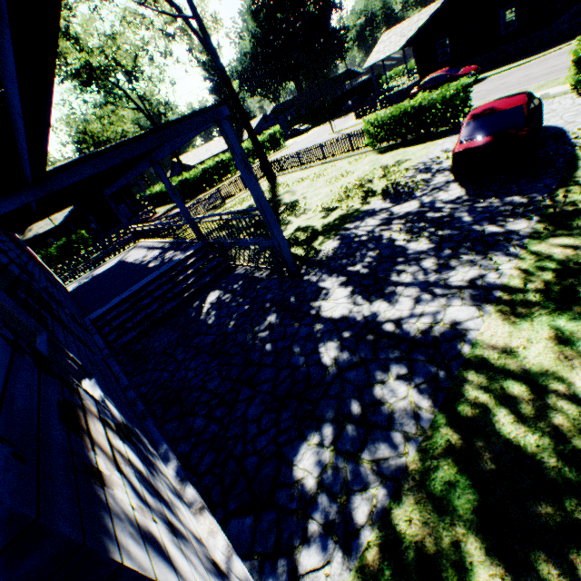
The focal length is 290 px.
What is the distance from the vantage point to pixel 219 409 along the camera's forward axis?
17.1 ft

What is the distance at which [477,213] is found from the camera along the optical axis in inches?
275

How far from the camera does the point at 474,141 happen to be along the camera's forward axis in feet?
25.2

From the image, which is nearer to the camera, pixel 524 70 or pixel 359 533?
pixel 359 533

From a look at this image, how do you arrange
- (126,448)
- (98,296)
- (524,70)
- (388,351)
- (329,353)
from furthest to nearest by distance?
1. (524,70)
2. (98,296)
3. (329,353)
4. (388,351)
5. (126,448)

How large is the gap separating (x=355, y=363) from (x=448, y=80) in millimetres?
27231

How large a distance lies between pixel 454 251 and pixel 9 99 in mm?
6819

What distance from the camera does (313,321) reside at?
619 cm

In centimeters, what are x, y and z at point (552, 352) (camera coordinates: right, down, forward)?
(330, 78, 366)

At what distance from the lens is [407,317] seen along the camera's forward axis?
5.18 metres

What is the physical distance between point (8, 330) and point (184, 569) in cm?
223

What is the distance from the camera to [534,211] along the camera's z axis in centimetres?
614

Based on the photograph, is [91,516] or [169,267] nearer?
[91,516]

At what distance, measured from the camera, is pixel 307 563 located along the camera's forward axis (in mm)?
2959

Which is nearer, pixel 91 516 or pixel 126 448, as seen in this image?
pixel 91 516

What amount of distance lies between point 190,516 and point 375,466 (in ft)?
6.81

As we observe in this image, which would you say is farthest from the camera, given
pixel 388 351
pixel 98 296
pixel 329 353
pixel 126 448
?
pixel 98 296

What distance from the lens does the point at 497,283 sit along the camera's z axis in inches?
195

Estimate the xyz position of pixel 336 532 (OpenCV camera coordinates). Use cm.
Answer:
(48, 256, 307)

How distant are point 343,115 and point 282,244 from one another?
50.7 metres

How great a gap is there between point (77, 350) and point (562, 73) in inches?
884

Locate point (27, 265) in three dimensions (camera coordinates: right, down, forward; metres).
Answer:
(-6.97, -0.66, 7.70)

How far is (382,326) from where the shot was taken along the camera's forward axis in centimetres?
524
